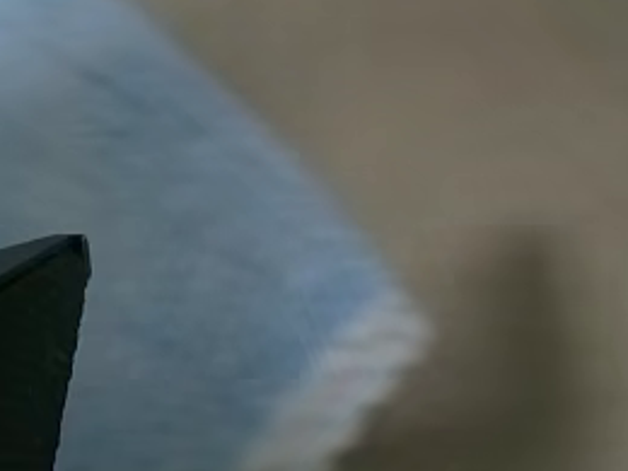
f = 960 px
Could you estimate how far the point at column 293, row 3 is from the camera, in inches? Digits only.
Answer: 5.6
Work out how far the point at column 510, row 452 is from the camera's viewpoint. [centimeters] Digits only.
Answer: 12.4
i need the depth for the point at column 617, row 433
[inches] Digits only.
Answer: 4.9
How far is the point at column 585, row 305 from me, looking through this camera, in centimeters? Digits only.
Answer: 12.9
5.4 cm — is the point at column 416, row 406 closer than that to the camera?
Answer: no
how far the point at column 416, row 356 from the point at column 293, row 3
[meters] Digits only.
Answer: 0.056
